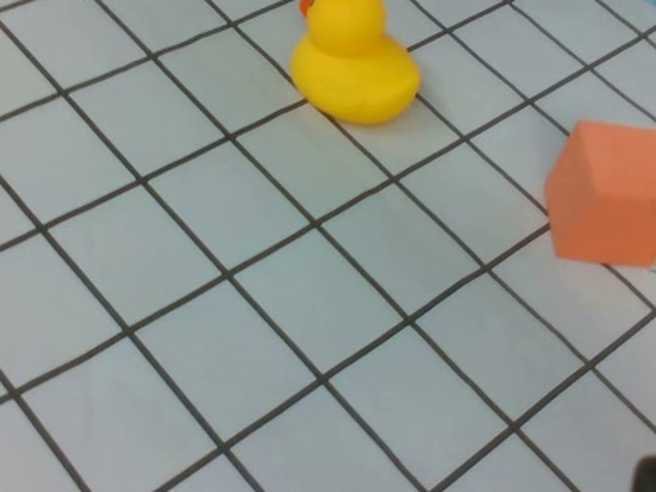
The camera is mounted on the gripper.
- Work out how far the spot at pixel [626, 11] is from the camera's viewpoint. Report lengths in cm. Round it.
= 49
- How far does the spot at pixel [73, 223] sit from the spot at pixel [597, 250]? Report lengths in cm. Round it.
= 19
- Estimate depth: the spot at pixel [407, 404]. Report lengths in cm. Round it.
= 33
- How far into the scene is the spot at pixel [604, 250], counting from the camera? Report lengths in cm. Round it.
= 38
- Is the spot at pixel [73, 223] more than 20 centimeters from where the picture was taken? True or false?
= true
